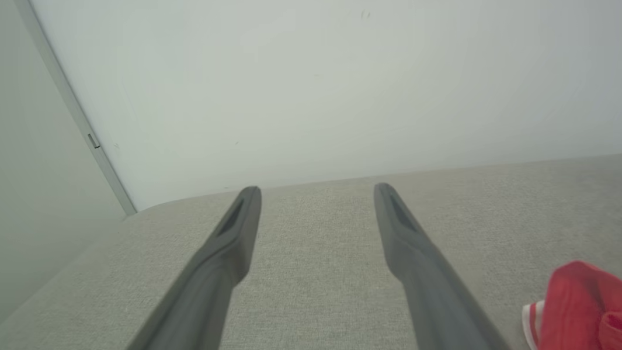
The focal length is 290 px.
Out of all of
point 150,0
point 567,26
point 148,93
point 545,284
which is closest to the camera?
point 545,284

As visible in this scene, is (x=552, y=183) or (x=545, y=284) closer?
(x=545, y=284)

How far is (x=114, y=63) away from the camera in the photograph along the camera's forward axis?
25.35 inches

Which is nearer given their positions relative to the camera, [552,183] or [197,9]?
[552,183]

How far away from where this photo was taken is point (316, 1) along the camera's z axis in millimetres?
520

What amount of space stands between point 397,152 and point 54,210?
30.18 inches

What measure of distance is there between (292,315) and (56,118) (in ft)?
2.388

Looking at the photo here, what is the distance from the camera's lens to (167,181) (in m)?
0.767

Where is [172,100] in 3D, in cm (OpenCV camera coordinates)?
(-31.0, -16.9, 66.0)

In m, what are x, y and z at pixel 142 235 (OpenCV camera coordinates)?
(-0.255, 0.092, 0.449)

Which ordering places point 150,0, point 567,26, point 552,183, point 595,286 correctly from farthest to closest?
point 150,0 → point 567,26 → point 552,183 → point 595,286

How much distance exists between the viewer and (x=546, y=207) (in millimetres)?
301

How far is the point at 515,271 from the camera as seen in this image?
0.236 meters

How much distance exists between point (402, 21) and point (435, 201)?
1.152ft

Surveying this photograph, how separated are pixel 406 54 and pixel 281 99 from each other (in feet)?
0.880

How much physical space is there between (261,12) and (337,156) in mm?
327

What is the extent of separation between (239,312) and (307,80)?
0.460 m

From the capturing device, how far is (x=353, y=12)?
51.7cm

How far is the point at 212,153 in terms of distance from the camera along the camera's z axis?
0.706m

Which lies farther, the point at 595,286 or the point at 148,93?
the point at 148,93

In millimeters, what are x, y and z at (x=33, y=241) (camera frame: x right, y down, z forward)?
(-571, 136, 601)

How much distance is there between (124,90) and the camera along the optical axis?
66.9 centimetres

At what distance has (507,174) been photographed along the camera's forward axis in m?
0.389
